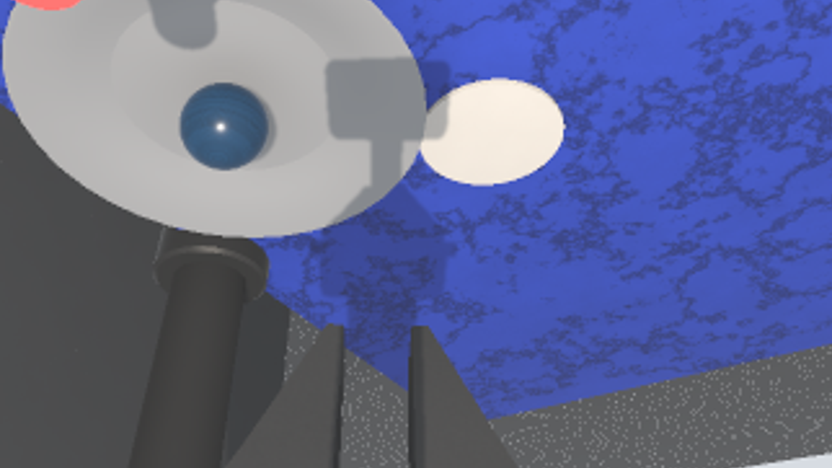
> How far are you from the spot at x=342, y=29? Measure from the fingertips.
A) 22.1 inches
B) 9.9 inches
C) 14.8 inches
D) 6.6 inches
B)
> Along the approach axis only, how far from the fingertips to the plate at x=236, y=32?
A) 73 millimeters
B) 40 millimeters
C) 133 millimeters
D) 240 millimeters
D)
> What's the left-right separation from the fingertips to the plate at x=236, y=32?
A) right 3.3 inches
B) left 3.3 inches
B)
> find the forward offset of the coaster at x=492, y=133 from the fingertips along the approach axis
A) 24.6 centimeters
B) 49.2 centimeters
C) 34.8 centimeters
A)
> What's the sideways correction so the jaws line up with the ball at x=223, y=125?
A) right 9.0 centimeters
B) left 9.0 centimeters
B)
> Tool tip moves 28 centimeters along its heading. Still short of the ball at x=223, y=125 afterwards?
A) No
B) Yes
A)
